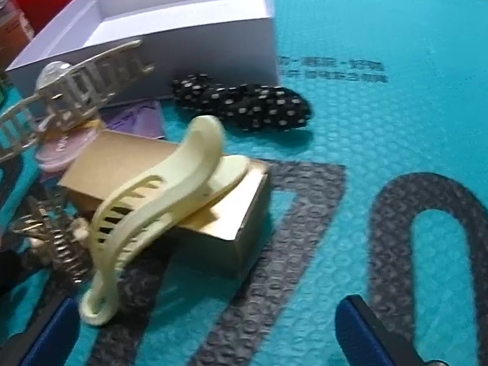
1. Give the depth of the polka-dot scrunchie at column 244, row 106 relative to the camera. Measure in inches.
8.1 inches
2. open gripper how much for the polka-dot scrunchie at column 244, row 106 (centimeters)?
2.7 centimeters
